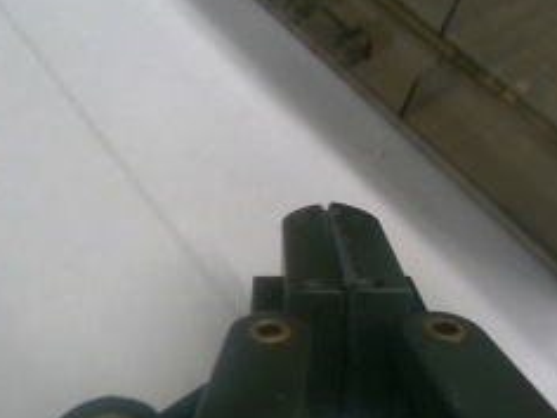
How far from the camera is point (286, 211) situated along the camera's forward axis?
0.500 ft

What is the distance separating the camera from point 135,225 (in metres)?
0.144

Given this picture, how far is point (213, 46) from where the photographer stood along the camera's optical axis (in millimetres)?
186

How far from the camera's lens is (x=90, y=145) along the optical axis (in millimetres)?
157

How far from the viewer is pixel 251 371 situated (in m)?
0.062

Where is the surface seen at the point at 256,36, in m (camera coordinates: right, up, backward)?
(-0.008, 0.064, -0.191)

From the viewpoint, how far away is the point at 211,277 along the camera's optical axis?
0.455 feet

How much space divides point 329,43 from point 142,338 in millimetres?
116

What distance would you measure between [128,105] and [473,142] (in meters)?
0.108

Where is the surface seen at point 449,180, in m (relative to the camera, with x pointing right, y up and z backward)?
(0.055, 0.009, -0.165)

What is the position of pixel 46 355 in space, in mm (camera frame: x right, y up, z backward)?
(-56, -35, -123)

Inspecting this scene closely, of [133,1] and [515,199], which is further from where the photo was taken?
[133,1]

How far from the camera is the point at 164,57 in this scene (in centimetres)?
18.0

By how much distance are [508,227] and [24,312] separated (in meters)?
0.138

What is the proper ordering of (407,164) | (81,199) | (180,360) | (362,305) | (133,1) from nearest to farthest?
(362,305)
(180,360)
(81,199)
(407,164)
(133,1)

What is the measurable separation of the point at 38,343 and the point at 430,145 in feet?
0.417

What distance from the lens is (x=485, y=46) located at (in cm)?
13.6

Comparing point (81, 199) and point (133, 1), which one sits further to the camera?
point (133, 1)

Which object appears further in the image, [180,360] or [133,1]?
[133,1]

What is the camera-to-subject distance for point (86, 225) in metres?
0.142

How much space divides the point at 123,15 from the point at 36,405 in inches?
5.38

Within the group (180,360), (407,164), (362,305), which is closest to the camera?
(362,305)
